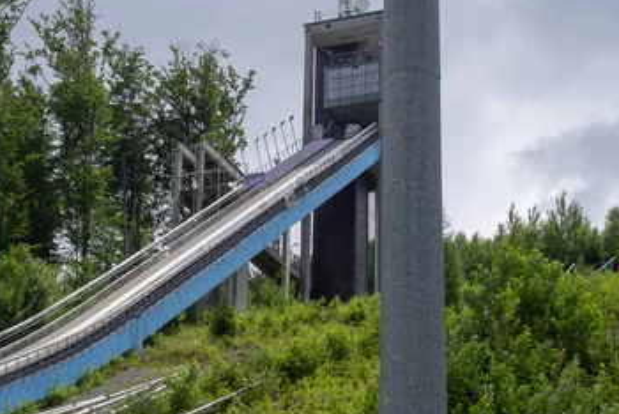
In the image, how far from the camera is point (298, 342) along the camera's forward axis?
2140 centimetres

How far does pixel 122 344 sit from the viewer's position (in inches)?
1084

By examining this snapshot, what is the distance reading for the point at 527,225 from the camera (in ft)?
131

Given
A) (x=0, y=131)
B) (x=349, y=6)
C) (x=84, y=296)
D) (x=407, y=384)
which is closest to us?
(x=407, y=384)

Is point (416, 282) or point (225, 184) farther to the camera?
point (225, 184)

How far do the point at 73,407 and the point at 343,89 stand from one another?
26284 mm

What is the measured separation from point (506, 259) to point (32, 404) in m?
12.5

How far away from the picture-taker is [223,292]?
38.1 m

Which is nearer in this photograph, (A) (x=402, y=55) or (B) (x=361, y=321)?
(A) (x=402, y=55)

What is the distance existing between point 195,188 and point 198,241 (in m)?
7.25

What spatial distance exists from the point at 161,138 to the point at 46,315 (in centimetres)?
2390

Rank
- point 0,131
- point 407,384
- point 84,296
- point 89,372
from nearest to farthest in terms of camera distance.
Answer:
point 407,384, point 89,372, point 84,296, point 0,131

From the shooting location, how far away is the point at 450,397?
44.8 feet

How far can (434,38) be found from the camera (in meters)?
5.47

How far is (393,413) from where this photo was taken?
495 cm

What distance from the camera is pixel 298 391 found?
1963cm

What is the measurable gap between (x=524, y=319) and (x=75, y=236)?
101 feet

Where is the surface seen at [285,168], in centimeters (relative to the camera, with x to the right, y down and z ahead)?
(-92, -147, 4176)

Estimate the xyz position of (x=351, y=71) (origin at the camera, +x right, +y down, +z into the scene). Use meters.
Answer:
(1.76, -5.74, 46.01)

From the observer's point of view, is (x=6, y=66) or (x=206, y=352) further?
(x=6, y=66)

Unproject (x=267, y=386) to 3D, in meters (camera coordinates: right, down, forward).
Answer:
(-0.77, 3.32, 20.19)

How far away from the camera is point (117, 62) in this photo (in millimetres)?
51485

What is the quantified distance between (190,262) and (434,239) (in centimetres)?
2637
